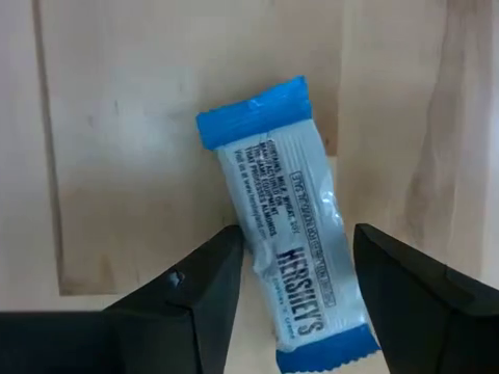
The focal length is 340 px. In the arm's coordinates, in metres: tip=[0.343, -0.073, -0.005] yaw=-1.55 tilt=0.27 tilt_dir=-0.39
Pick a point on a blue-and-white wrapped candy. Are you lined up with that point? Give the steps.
Blue-and-white wrapped candy: pixel (286, 249)
Where the gripper would land: (307, 242)
Error right in the picture ≈ -0.007 m
Error up in the picture ≈ 0.000 m
Picture right, in the arm's axes = (cos(yaw), sin(yaw)) = (cos(-1.55), sin(-1.55)) = (0.021, -1.000)
Picture up, in the arm's axes = (-sin(yaw), cos(yaw)) = (1.000, 0.021)
Move = error right × picture right + error up × picture up = -0.007 × (0.021, -1.000) + 0.000 × (1.000, 0.021) = (0.000, 0.007) m
New position = tip + move = (0.343, -0.073) + (0.000, 0.007) = (0.343, -0.066) m
Distance to move = √(0.000² + 0.007²) = 0.007 m
Lined up (within 0.02 m)? 0.007 < 0.02, so yes
